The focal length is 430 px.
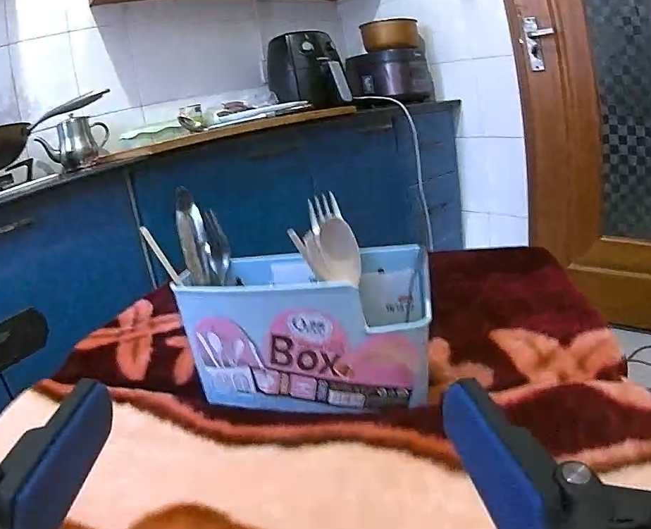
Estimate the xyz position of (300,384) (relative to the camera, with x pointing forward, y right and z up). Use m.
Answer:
(0.313, -0.018, -0.090)

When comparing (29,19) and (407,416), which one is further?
(29,19)

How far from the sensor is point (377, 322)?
13.69 inches

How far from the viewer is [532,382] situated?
0.325 m

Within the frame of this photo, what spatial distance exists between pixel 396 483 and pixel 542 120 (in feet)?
4.375

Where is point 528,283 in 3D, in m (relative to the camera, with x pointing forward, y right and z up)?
(0.461, 0.236, -0.022)

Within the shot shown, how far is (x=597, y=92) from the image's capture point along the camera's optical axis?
1.074 m

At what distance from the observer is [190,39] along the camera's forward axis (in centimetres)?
128.5

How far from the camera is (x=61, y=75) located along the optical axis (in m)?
1.021

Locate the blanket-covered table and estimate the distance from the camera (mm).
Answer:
(274,491), 243 mm

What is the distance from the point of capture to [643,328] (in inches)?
47.78

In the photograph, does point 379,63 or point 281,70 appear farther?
point 379,63

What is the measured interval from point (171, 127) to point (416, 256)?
41.93 inches

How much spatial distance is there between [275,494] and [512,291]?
334 millimetres

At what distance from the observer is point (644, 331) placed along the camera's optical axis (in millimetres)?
1210

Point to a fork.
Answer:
[321, 210]

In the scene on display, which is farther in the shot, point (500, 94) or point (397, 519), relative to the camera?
point (500, 94)

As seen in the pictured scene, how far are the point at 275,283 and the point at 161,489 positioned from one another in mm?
187

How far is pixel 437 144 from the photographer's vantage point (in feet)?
4.848

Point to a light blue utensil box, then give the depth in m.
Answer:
(310, 337), 0.297 m

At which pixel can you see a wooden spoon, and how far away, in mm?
(340, 249), 326 mm
